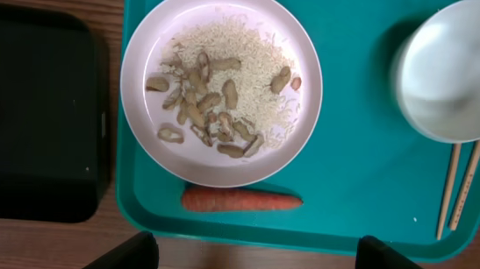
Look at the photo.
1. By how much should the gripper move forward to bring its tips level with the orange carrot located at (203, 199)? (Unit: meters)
0.16 m from the fingertips.
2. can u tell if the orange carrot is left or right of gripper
Should be left.
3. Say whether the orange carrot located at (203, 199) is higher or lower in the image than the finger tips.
The orange carrot located at (203, 199) is higher in the image.
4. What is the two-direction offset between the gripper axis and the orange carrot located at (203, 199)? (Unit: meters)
Move 0.05 m left and 0.10 m down.
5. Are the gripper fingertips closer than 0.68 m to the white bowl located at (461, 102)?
yes
